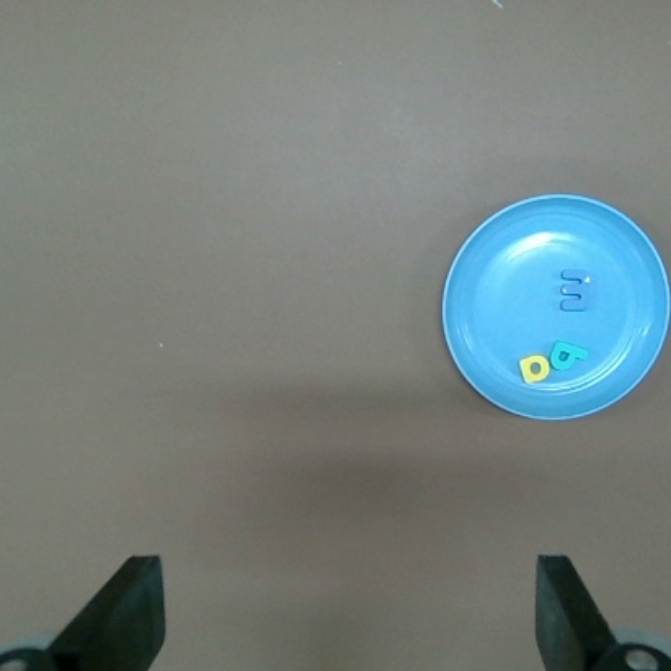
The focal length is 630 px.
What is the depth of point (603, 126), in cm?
55.3
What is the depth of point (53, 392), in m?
0.598
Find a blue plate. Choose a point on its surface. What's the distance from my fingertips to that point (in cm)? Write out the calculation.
Where the fingertips would meet: pixel (352, 569), depth ~ 16.4 cm
Blue plate: pixel (555, 306), depth ~ 56.8 cm
Forward = object depth - fingertip depth = 56.8 - 16.4 = 40.4 cm
Right of the fingertips ~ 15.7 cm
Down from the fingertips ~ -8.4 cm
Total distance = sqrt(forward**2 + right**2 + down**2) = sqrt(40.4**2 + 15.7**2 + (-8.4)**2) = 44.1 cm
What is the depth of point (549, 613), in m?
0.138
